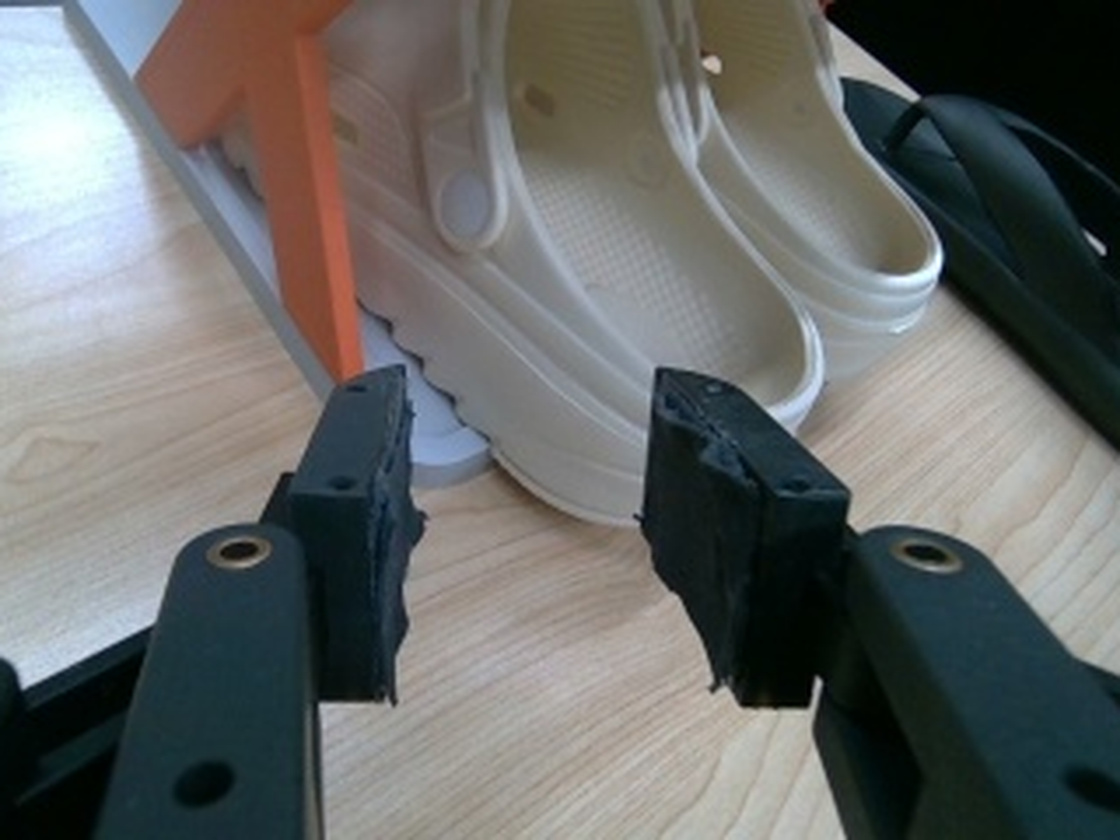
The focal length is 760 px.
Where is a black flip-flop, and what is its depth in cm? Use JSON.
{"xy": [1058, 264], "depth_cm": 32.5}
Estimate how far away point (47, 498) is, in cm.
18.1
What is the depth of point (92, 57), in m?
0.277
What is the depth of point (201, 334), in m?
0.223
